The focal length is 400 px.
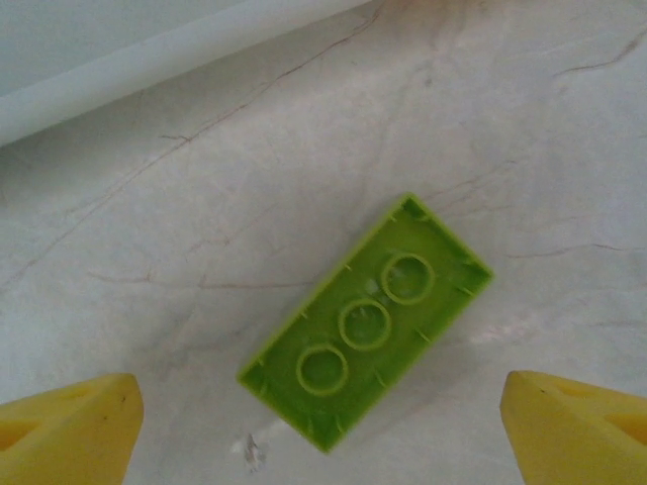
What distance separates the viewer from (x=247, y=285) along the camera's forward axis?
0.110m

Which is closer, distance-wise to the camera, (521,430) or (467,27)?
(521,430)

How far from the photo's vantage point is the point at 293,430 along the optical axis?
115mm

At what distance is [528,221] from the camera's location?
114mm

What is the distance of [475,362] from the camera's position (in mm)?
117

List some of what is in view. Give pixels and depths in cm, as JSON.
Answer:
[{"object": "upturned lime lego", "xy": [369, 321], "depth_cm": 10.3}, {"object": "table", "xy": [203, 202], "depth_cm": 10.7}]

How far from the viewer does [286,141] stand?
0.351ft

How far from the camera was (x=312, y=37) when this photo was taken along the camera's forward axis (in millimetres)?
105

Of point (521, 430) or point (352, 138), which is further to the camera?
point (352, 138)

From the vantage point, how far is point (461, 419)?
118 mm

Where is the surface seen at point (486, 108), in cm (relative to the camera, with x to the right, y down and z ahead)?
(4.7, -3.8, 11.0)

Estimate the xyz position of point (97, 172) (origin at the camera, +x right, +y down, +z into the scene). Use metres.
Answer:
(-0.058, -0.019, 0.105)

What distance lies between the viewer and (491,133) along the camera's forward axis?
0.362ft

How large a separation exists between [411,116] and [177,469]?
0.120m

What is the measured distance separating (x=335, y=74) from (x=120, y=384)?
92mm

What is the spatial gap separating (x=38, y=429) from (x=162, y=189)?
6.1 centimetres

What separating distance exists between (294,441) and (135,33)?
12.0 cm
